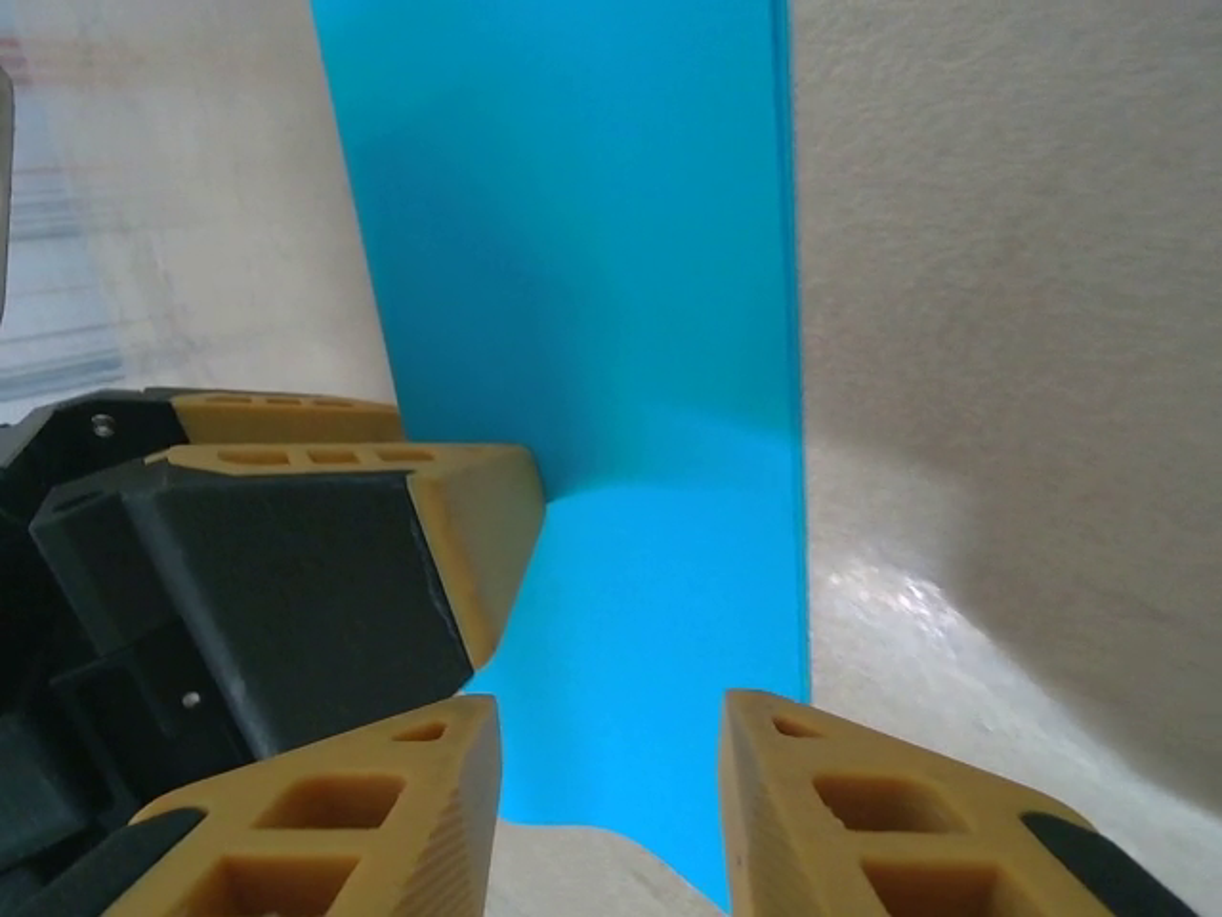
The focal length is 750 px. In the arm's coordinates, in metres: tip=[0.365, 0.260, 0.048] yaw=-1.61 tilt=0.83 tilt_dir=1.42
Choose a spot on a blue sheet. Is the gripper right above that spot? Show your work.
Blue sheet: pixel (569, 167)
Where the gripper would land: (792, 610)
Error right in the picture ~ -0.047 m
Error up in the picture ~ 0.064 m
Picture right, in the arm's axes = (cos(yaw), sin(yaw)) = (cos(-1.61), sin(-1.61)) = (-0.039, -0.999)
Picture up, in the arm's axes = (-sin(yaw), cos(yaw)) = (0.999, -0.039)
Move = error right * picture right + error up * picture up = -0.047 * (-0.039, -0.999) + 0.064 * (0.999, -0.039) = (0.066, 0.044) m
New position = tip + move = (0.365, 0.260) + (0.066, 0.044) = (0.431, 0.304) m
Distance to move = sqrt(0.066**2 + 0.044**2) = 0.079 m
Lined up (within 0.02 m)? 0.079 >= 0.02, so no
